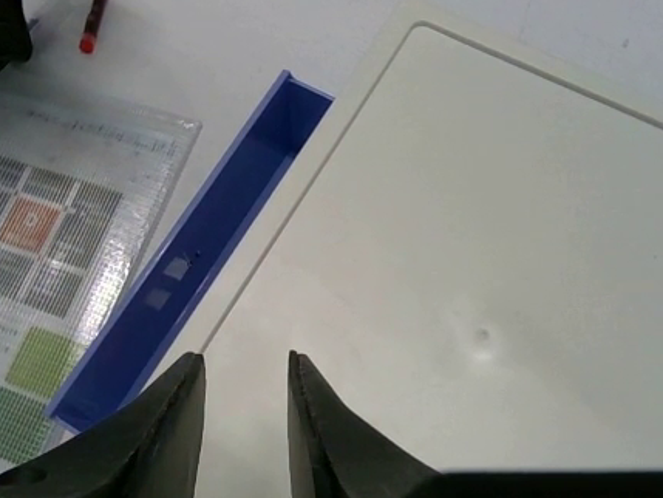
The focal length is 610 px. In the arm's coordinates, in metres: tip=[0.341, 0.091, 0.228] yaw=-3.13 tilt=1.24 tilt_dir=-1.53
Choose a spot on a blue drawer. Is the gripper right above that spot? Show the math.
Blue drawer: pixel (193, 254)
Spot straight below the gripper: (261, 407)
Gap right in the picture ≈ -0.048 m
Gap up in the picture ≈ 0.106 m
Picture right, in the arm's axes = (cos(yaw), sin(yaw)) = (cos(-3.13), sin(-3.13)) = (-1.000, -0.012)
Picture up, in the arm's axes = (-sin(yaw), cos(yaw)) = (0.012, -1.000)
Move = gap right × picture right + gap up × picture up = -0.048 × (-1.000, -0.012) + 0.106 × (0.012, -1.000) = (0.049, -0.105) m
Target = tip + move = (0.341, 0.091) + (0.049, -0.105) = (0.390, -0.014) m
Distance to move = √(0.049² + (-0.105)²) = 0.116 m
Lined up (within 0.02 m)? 0.116 ≥ 0.02, so no
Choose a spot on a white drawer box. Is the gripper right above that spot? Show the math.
White drawer box: pixel (518, 229)
Spot straight below the gripper: (261, 407)
Gap right in the picture ≈ 0.090 m
Gap up in the picture ≈ 0.061 m
Picture right, in the arm's axes = (cos(yaw), sin(yaw)) = (cos(-3.13), sin(-3.13)) = (-1.000, -0.012)
Picture up, in the arm's axes = (-sin(yaw), cos(yaw)) = (0.012, -1.000)
Move = gap right × picture right + gap up × picture up = 0.090 × (-1.000, -0.012) + 0.061 × (0.012, -1.000) = (-0.089, -0.062) m
Target = tip + move = (0.341, 0.091) + (-0.089, -0.062) = (0.252, 0.029) m
Distance to move = √((-0.089)² + (-0.062)²) = 0.108 m
Lined up (within 0.02 m)? 0.108 ≥ 0.02, so no
